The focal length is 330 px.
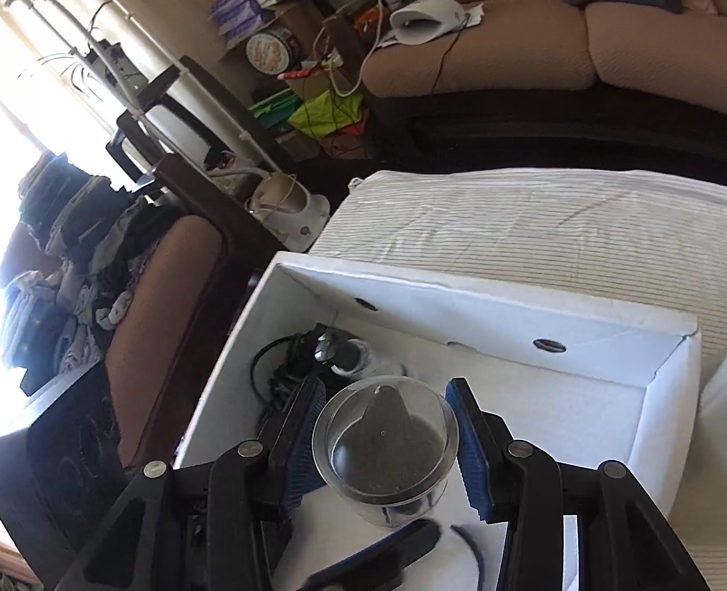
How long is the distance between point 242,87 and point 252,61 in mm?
153

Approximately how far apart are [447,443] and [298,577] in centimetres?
26.7

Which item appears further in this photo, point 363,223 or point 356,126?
point 356,126

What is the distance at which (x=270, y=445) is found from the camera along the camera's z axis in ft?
0.266

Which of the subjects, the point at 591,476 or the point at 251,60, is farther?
the point at 251,60

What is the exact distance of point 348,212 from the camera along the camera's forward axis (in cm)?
43.6

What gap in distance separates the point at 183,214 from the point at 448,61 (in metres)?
0.781

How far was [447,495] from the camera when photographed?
0.206 m

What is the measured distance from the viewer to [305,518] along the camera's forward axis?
9.89 inches

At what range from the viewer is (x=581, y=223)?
25.2cm

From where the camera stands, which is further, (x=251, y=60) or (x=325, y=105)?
(x=251, y=60)

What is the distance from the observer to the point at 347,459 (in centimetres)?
9.4

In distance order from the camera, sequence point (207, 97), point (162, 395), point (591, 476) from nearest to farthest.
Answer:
point (591, 476) → point (162, 395) → point (207, 97)

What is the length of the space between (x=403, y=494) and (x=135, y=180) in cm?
143.0

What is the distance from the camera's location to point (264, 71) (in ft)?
4.167

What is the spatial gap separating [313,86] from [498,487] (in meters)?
1.299

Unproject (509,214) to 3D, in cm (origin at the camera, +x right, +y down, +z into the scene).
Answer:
(14.4, -8.1, 29.9)

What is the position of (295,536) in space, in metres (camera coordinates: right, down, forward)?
(-0.068, 0.224, 0.246)

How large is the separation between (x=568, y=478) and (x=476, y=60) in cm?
79.7

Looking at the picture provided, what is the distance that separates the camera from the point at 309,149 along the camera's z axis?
1.401 metres

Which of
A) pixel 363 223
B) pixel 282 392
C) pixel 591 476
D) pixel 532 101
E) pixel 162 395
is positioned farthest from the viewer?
pixel 162 395

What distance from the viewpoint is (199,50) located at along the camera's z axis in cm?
111.7

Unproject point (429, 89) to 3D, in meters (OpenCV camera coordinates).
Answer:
(0.158, -0.522, 0.708)
